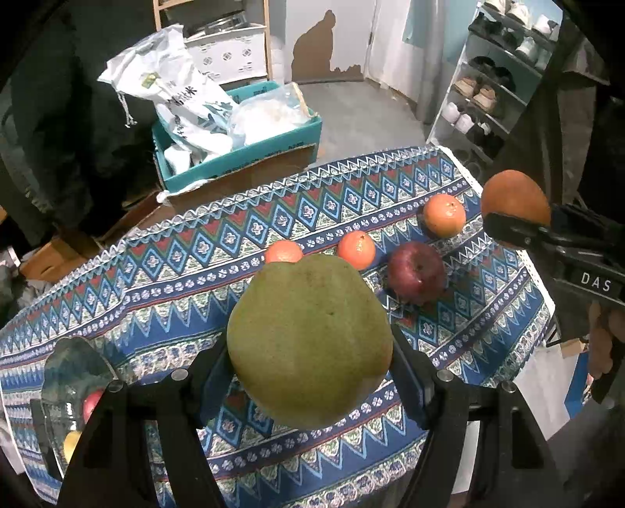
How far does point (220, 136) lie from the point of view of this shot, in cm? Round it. About 42 cm
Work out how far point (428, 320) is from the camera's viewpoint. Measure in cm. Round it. About 27 cm
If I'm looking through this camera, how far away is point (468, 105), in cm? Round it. About 72 cm
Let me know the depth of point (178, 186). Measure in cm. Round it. About 38 cm
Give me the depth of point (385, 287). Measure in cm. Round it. About 29 cm
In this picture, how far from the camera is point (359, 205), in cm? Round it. About 33 cm
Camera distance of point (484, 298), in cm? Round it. About 28 cm
